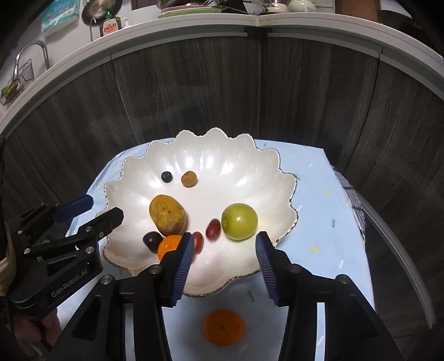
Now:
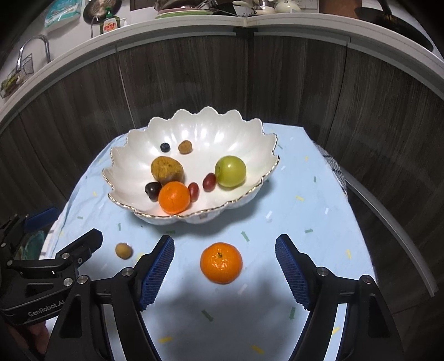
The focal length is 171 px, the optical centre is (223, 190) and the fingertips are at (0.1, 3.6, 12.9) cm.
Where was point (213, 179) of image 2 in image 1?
[218, 227]
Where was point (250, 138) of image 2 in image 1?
[265, 172]
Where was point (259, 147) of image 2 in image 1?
[274, 186]
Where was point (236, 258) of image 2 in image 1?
[238, 327]
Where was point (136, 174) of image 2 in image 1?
[133, 211]
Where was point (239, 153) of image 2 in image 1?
[251, 191]
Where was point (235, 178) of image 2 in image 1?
[244, 232]
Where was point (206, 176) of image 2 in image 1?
[210, 222]
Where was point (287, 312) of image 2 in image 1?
out of view
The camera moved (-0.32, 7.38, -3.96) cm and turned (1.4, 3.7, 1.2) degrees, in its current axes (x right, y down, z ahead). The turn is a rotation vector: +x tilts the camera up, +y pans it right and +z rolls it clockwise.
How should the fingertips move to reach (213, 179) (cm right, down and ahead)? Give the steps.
Match in image 1: (218, 227)
Lens distortion: small
Corrected for the turn = (218, 227) rotated by (-1.4, -3.7, -1.2) degrees = (208, 232)
Disparity in y = 232 - 179 = 53 px
Pixels from centre = 232 - 190 = 42 px
Depth = (focal length · move down - pixels from centre · move ahead) / disparity = (171 · 7.38 - 42 · (-3.96)) / 53 = (1261.98 - (-166.32)) / 53 = 1428.3 / 53 = 26.9 cm
Right of the camera = (x - centre x) · depth / focal length = (213 - 223) · 26.9 / 171 = -1.6 cm
Down from the camera = (y - centre y) · depth / focal length = (179 - 190) · 26.9 / 171 = -1.7 cm
From the fingertips = (right, down, depth) - fingertips = (-1.6, -1.7, 26.9) - (0.1, 3.6, 12.9) = (-1.7, -5.3, 14.0) cm
Between the fingers? no
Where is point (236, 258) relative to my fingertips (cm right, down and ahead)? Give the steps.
Match in image 1: (238, 327)
Lens distortion: too large to triangulate
Estimated depth ≈ 16.7 cm
Right of the camera ≈ 1.3 cm
Down from the camera ≈ 7.0 cm
From the fingertips = (right, down, depth) - fingertips = (1.3, 7.0, 16.7) - (0.1, 3.6, 12.9) = (1.2, 3.4, 3.8) cm
Between the fingers? no
